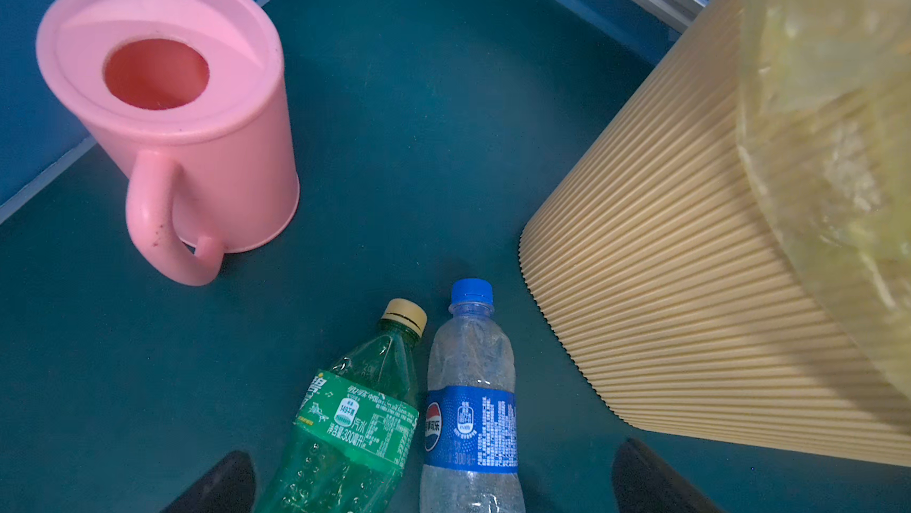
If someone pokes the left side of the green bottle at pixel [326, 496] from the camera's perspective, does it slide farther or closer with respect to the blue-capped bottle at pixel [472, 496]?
closer

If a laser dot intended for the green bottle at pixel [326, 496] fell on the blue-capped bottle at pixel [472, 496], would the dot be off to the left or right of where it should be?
right

